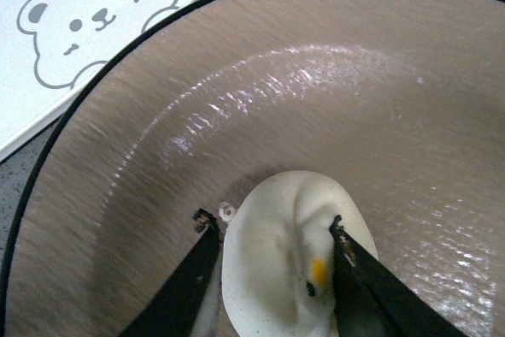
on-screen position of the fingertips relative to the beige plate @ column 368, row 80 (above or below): Below
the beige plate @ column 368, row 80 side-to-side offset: Right: 4.3 centimeters
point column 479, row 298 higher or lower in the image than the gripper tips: Lower
